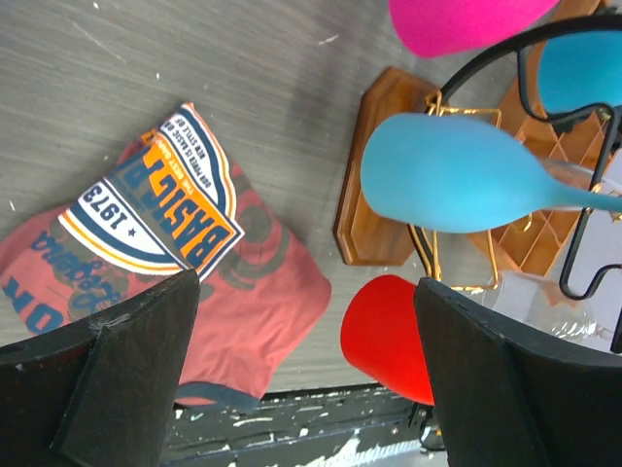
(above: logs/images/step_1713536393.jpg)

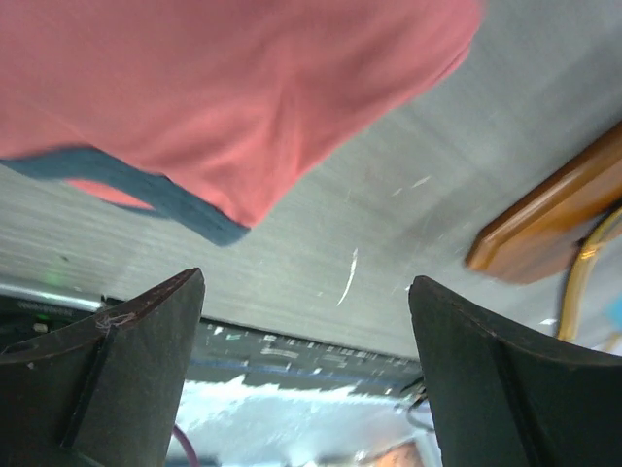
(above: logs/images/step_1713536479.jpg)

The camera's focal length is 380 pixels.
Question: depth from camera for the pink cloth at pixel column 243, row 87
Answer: 18.0 cm

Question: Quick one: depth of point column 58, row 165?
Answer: 18.6 cm

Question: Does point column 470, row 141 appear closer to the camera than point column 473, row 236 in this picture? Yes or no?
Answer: yes

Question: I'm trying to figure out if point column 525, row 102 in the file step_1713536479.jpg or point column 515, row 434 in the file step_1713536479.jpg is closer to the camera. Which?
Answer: point column 515, row 434 in the file step_1713536479.jpg

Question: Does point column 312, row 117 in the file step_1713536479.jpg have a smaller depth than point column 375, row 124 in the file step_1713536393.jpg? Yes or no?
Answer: yes

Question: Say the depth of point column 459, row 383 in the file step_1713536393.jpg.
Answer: 10.3 cm

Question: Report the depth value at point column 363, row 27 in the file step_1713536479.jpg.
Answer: 17.1 cm

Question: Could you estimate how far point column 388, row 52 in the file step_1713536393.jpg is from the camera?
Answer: 39.2 cm

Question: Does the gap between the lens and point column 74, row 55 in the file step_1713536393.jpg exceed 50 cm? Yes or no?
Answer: no

